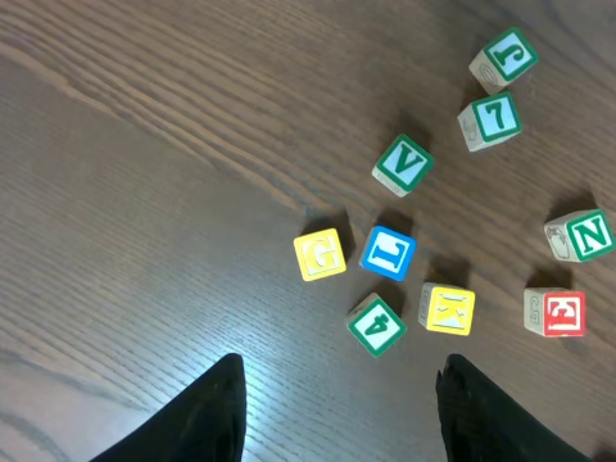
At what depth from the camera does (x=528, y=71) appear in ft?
1.010

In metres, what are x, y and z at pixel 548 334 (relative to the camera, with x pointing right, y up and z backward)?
(0.165, -0.071, -0.273)

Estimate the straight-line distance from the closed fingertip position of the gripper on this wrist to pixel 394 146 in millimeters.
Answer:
214

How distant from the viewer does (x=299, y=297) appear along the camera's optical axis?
312 mm

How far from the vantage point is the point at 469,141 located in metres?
0.302

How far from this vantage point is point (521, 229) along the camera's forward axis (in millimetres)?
305

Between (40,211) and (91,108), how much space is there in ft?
0.281

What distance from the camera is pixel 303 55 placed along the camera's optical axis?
317 mm

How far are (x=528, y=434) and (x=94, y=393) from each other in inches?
13.18

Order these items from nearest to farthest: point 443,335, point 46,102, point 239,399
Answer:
point 239,399 < point 443,335 < point 46,102

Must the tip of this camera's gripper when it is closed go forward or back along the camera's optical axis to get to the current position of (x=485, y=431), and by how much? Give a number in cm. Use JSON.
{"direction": "back", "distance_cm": 3.1}

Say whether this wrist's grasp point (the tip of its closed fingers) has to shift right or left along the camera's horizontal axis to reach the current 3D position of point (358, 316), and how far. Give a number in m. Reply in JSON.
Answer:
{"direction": "right", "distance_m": 0.028}

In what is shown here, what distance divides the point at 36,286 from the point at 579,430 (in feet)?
1.385

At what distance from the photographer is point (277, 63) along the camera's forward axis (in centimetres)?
31.8

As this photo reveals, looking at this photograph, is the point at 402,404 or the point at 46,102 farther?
the point at 46,102

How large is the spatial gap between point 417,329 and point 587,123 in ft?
0.674

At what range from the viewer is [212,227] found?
317mm

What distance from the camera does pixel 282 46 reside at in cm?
31.8

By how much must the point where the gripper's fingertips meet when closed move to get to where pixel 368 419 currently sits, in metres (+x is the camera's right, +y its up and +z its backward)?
(0.039, -0.106, -0.212)

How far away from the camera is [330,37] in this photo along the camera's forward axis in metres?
0.317

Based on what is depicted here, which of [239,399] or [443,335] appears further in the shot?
[443,335]

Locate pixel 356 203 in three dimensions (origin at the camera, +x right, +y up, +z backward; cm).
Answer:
(3.7, 2.1, -31.2)

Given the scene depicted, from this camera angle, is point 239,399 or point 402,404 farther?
point 402,404

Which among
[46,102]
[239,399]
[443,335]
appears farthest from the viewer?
[46,102]

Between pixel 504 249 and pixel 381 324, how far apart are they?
0.113 meters

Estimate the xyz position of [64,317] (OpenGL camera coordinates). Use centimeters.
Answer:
(-18.0, -6.4, -32.1)

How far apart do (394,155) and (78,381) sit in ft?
0.928
